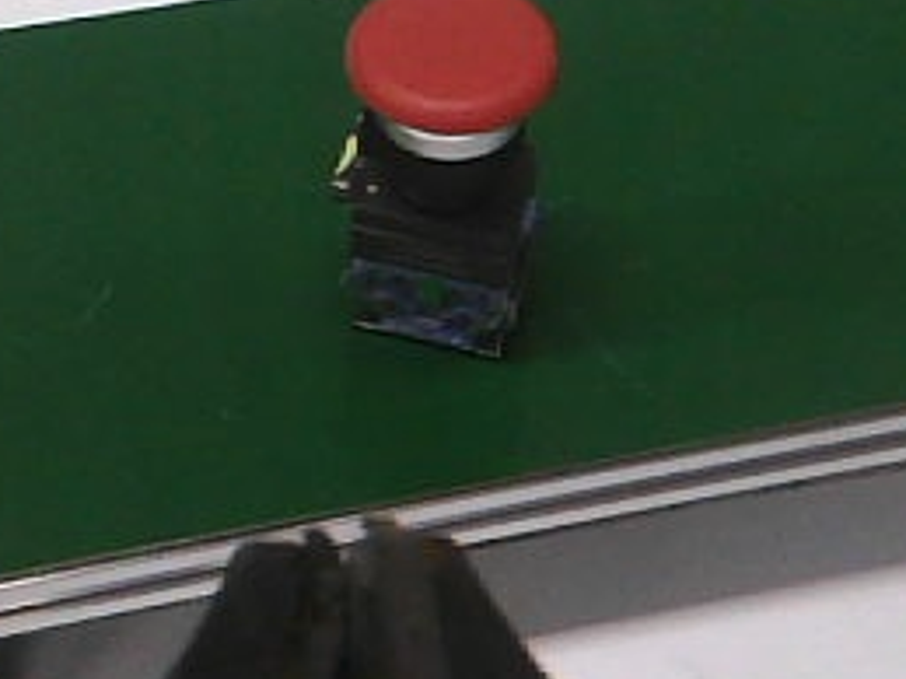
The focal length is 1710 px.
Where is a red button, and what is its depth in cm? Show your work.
Location: (453, 54)
Edges: (348, 54), (554, 54)
Span in pixels = 554 − 348 = 206 px
Actual span ≈ 3.6 cm
Distance = focal length × actual span / span in pixels = 1710 × 3.6 / 206 = 29.9 cm
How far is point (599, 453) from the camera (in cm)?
33.6
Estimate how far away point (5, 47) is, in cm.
40.9
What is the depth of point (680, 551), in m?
0.40
